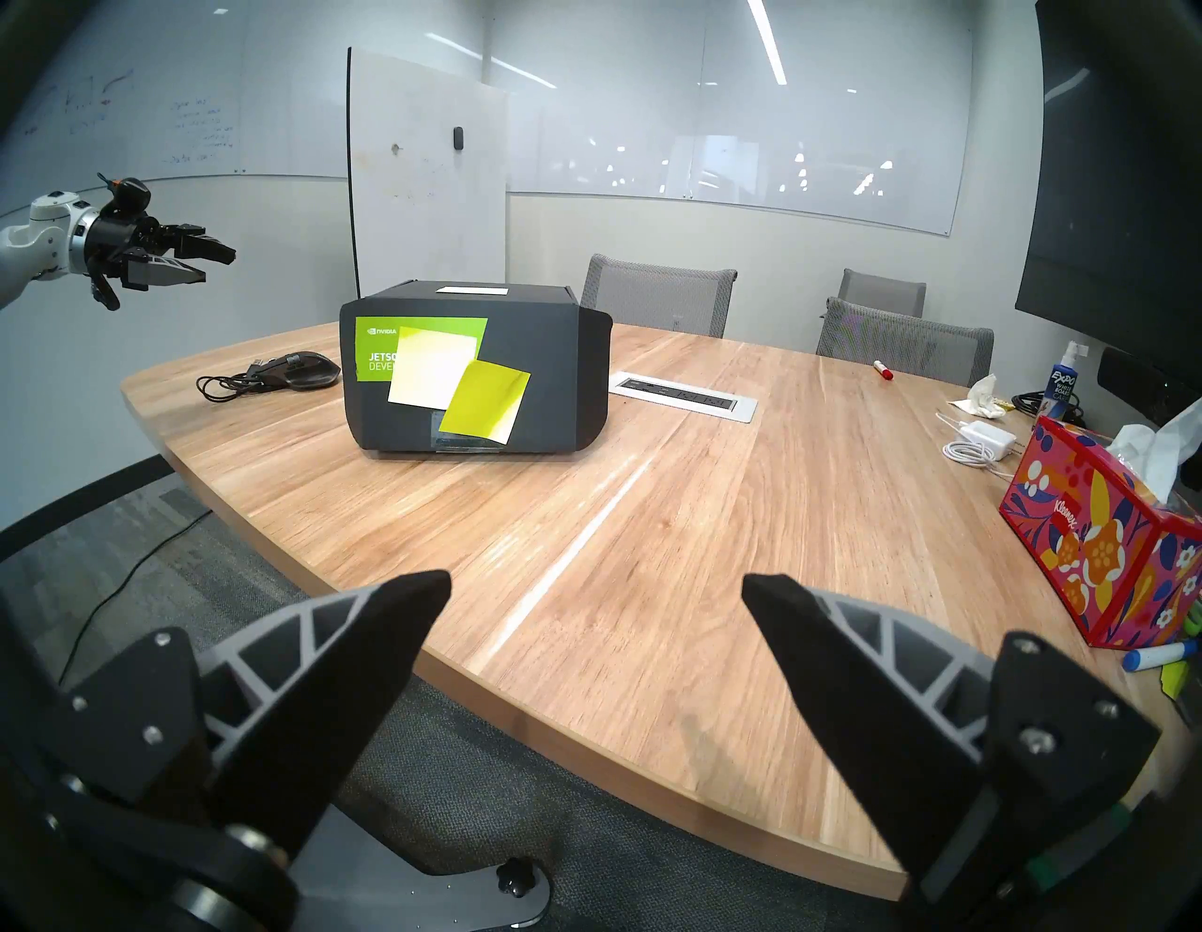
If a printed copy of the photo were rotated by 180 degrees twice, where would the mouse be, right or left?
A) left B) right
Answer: A
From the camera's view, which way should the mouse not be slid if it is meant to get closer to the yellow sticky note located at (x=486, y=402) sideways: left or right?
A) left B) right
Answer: A
